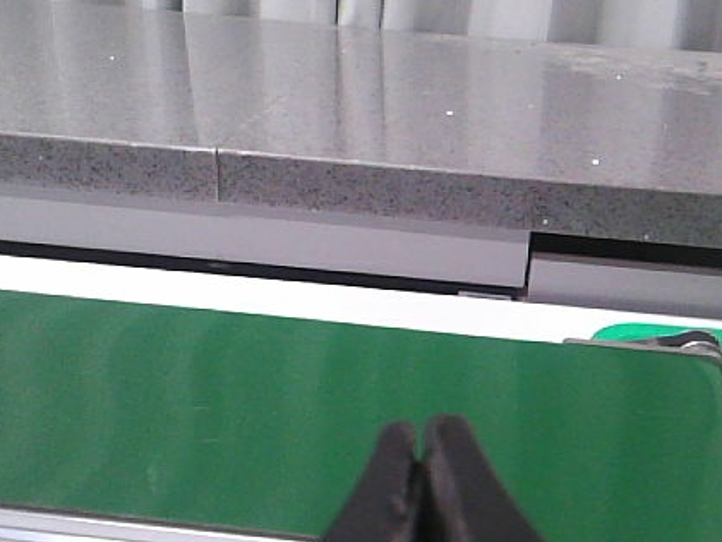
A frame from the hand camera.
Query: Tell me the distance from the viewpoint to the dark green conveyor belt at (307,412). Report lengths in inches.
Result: 13.8in
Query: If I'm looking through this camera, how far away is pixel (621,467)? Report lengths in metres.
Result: 0.318m
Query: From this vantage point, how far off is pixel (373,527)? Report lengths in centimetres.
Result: 8.5cm
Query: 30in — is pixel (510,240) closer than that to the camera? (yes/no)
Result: Yes
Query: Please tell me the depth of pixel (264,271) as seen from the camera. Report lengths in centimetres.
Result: 62.8cm
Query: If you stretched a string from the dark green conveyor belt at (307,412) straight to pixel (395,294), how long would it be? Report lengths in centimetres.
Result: 25.9cm
